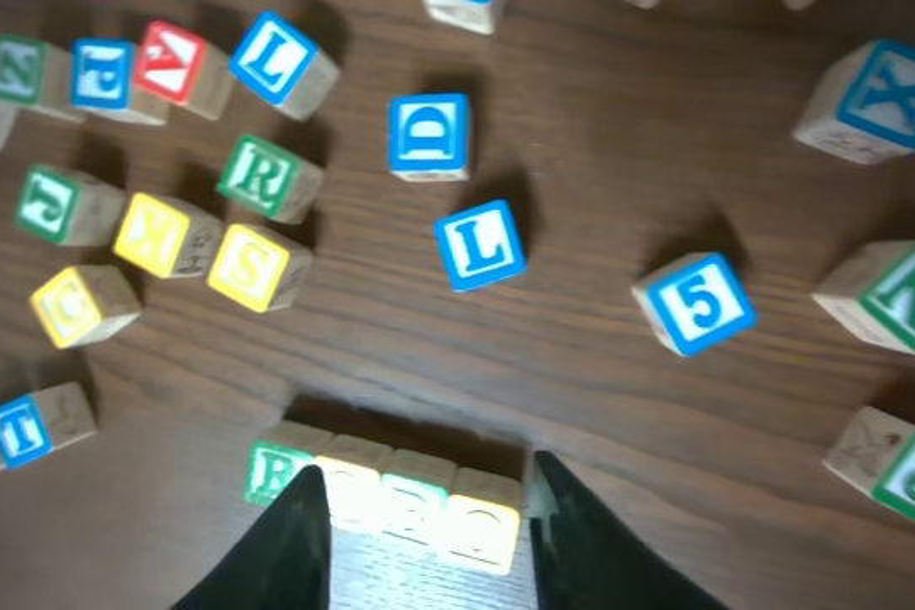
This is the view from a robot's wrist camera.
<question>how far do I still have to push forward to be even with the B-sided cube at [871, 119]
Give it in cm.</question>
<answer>13 cm</answer>
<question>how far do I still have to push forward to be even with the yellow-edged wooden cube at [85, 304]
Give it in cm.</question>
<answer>16 cm</answer>
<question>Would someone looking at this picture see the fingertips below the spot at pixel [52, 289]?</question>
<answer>yes</answer>
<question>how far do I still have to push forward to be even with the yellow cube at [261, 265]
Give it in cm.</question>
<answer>15 cm</answer>
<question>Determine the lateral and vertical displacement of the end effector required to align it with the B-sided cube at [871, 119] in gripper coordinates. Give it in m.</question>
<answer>0.16 m to the right, 0.05 m up</answer>
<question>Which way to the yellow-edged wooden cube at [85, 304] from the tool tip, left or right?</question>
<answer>left</answer>
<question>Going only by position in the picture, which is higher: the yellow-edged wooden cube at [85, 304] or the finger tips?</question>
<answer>the yellow-edged wooden cube at [85, 304]</answer>
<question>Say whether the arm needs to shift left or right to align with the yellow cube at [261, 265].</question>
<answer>left</answer>
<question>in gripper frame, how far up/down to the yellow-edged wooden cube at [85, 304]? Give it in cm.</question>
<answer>4 cm down</answer>
